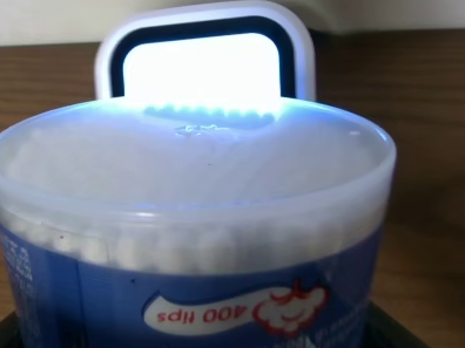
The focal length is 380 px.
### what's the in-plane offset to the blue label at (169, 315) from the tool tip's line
left by 0.2 cm and up by 3.4 cm

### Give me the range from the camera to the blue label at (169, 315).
5.2 cm

